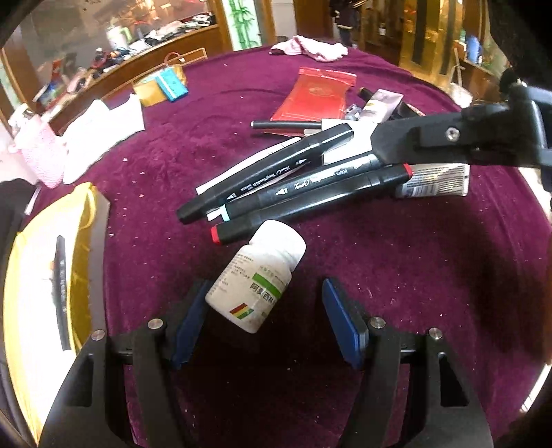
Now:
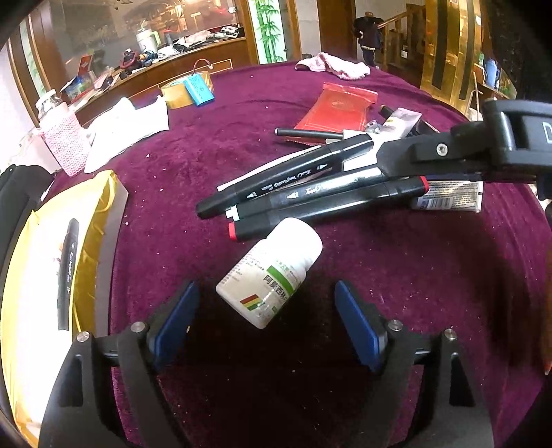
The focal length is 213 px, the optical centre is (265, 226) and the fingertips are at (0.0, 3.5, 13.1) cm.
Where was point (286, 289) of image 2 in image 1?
[273, 294]
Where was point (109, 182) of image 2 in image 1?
[88, 197]
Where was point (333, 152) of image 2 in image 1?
[312, 146]
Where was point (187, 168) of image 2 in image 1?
[165, 170]
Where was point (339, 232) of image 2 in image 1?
[323, 227]
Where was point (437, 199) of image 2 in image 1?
[422, 187]
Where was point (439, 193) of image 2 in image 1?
[423, 180]
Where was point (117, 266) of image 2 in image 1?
[107, 281]
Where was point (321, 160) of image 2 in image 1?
[300, 155]
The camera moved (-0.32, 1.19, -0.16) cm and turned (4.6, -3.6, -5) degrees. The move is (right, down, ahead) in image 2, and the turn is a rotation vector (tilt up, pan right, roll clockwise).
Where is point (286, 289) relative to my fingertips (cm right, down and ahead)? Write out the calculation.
In image 1: (273, 294)
Lens distortion: small
Without the rotation = (273, 294) rotated by (-4.6, 3.6, 5) degrees = (280, 315)
Disparity in y = 315 - 289 = 26 px
Pixels from centre = 315 - 226 = 89 px
Depth = (focal length * move down - pixels from centre * move ahead) / disparity = (213 * 1.19 - 89 * (-0.16)) / 26 = (253.47 - (-14.24)) / 26 = 267.71 / 26 = 10.3 cm
Right of the camera ~ 1.1 cm
Down from the camera ~ 3.2 cm
Offset = (right, down, depth) - fingertips = (1.1, 3.2, 10.3) - (0.0, 3.5, 13.1) = (1.1, -0.3, -2.8) cm
Between the fingers? maybe
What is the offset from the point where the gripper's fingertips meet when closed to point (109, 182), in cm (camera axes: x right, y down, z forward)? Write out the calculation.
In image 1: (88, 197)
Lens distortion: too large to triangulate
Depth ~ 15.9 cm
Right of the camera ~ -14.9 cm
Down from the camera ~ -4.1 cm
Offset = (right, down, depth) - fingertips = (-14.9, -4.1, 15.9) - (0.0, 3.5, 13.1) = (-14.9, -7.6, 2.8) cm
Between the fingers? no
